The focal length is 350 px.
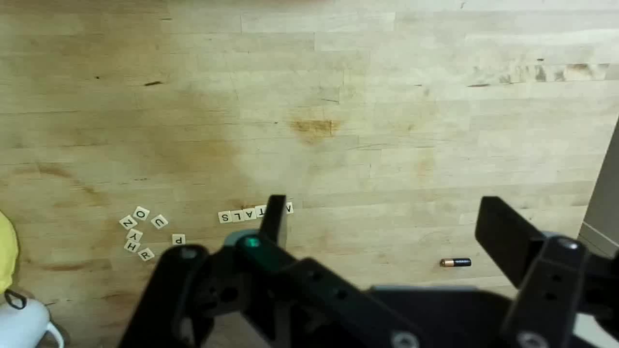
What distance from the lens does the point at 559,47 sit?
48.6 cm

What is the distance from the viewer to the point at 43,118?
0.465 metres

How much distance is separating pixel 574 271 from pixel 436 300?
38mm

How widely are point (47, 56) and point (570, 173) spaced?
0.765 metres

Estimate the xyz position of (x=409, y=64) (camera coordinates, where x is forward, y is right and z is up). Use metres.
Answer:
(0.477, 0.132, 0.150)

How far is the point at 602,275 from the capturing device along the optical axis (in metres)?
0.109

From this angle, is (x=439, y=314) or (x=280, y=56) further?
(x=280, y=56)

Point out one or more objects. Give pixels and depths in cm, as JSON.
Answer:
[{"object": "battery", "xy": [455, 262], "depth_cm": 61.4}]

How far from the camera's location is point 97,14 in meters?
0.421

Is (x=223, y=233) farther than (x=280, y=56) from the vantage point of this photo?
Yes

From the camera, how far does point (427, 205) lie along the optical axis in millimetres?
572

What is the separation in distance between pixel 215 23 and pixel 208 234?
0.308 meters

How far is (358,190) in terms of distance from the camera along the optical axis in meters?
0.550

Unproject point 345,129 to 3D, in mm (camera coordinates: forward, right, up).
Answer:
(507, 49, 66)

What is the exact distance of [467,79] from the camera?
49.3 centimetres

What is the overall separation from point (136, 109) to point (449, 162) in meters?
0.455

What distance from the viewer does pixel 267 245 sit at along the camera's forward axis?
0.116 metres

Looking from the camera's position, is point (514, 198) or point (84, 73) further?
point (514, 198)
